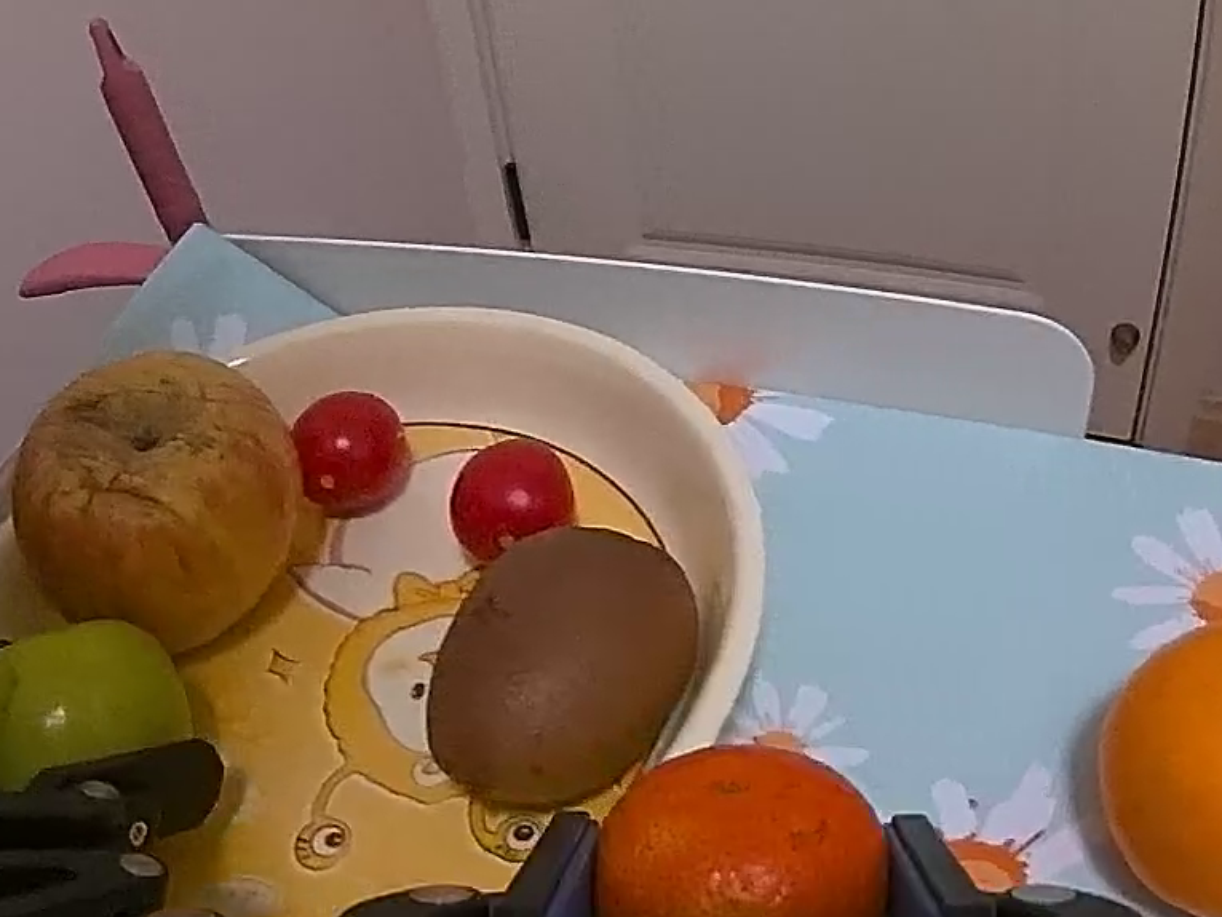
<question>Before I do anything, I need to know how wide the kiwi at column 569, row 654 is.</question>
<answer>I'd put it at 4.7 cm.</answer>
<question>How far is the green apple at column 90, row 690 from me, looking through this camera?</question>
<answer>Roughly 21.1 cm.</answer>
<question>Which is farther out, the tangerine at column 737, row 885 or the brownish apple at column 152, row 481?</question>
<answer>Farther: the brownish apple</answer>
<question>Distance of the green apple at column 90, row 690 relative to the brownish apple at column 152, row 481?</question>
<answer>About 5.1 cm apart.</answer>
